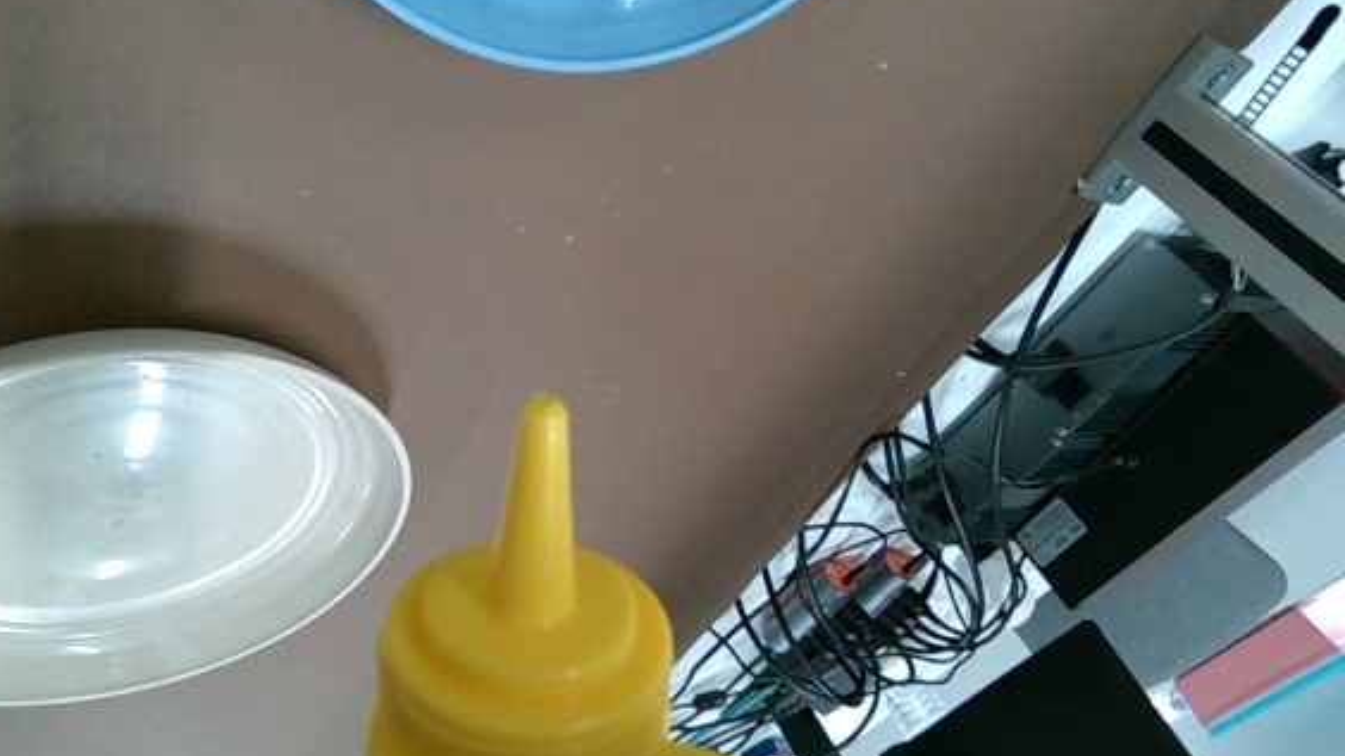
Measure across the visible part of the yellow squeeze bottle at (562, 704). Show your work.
Physical span ≈ 3.6 cm
Edge pixels: (380, 685), (667, 715)
Span in pixels = sqrt((667 - 380)^2 + (715 - 685)^2) = 289 px
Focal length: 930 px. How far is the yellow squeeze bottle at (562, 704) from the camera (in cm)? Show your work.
Depth = focal length * physical span / span in pixels = 930 * 3.6 / 289 = 11.6 cm
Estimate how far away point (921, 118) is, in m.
0.369
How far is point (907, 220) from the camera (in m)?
0.419
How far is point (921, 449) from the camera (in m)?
0.624
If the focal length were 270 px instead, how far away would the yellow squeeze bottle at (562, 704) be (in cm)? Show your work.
Depth = focal length * physical span / span in pixels = 270 * 3.6 / 289 = 3.4 cm
